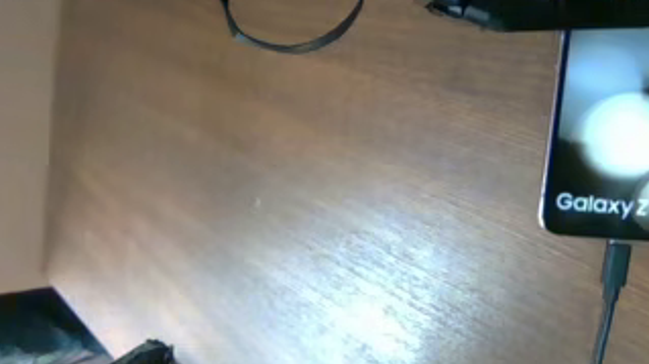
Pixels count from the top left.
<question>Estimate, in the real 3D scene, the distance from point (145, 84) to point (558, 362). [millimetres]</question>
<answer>Close to 496 mm.</answer>
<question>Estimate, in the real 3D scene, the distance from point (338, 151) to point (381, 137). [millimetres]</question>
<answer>Close to 43 mm.</answer>
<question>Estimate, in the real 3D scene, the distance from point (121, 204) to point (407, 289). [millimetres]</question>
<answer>Close to 422 mm.</answer>
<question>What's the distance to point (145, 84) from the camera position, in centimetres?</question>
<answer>67.9 cm.</answer>
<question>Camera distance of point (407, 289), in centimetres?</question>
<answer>The camera is 40.2 cm from point (407, 289).</answer>
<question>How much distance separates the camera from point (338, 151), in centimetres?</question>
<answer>Roughly 44.7 cm.</answer>
